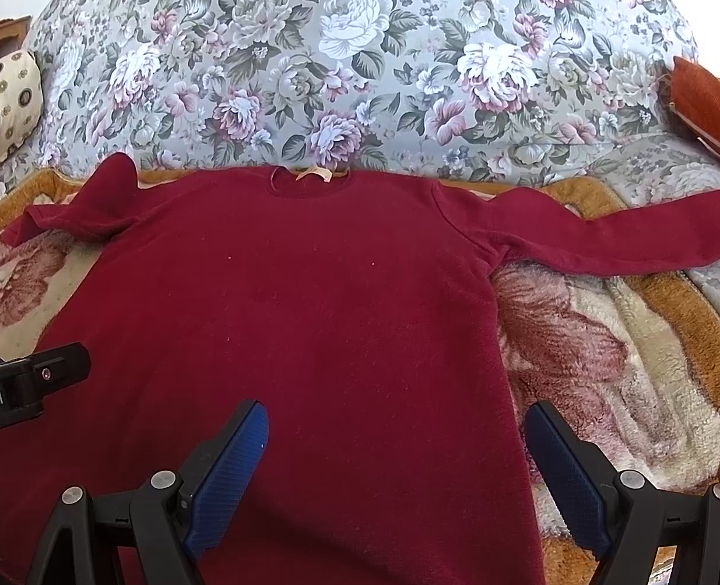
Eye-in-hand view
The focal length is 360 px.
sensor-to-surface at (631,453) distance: 15.6 centimetres
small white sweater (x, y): Not found
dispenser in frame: NO
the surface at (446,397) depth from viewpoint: 18.9 centimetres
